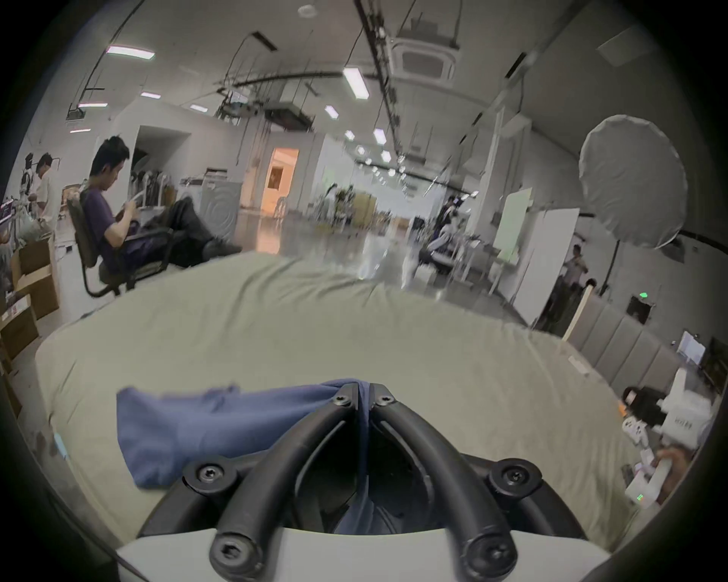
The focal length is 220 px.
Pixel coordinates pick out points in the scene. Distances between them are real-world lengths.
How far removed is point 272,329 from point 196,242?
921 mm

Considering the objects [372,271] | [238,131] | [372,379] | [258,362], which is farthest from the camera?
[238,131]

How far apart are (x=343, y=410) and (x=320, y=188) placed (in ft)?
24.384

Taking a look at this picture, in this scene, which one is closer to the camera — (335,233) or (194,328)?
(194,328)

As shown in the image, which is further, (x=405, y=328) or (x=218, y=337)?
(x=405, y=328)

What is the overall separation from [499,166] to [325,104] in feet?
18.449

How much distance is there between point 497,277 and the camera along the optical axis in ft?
12.393

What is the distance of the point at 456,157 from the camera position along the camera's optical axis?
239.13 inches

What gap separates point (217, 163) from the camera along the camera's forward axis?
16.430 feet

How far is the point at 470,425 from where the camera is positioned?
1.187ft

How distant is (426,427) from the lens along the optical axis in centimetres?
6.5

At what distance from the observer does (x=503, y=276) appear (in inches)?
150.30

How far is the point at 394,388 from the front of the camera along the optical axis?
430mm

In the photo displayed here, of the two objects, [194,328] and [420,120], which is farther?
[420,120]

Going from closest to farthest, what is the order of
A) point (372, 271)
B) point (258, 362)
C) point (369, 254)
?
1. point (258, 362)
2. point (372, 271)
3. point (369, 254)

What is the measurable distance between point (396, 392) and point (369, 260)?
3401 mm

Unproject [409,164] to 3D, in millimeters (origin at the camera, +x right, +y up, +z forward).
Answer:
(1575, 4430, 6575)

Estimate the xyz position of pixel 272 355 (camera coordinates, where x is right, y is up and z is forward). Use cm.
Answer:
(-19.8, -13.8, 42.5)

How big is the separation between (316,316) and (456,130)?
7.821 meters

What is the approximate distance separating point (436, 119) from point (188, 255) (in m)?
7.655

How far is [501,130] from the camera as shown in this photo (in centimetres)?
320.8

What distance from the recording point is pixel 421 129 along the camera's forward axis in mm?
5873

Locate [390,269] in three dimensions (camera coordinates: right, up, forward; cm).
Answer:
(42.3, 36.5, 348.3)
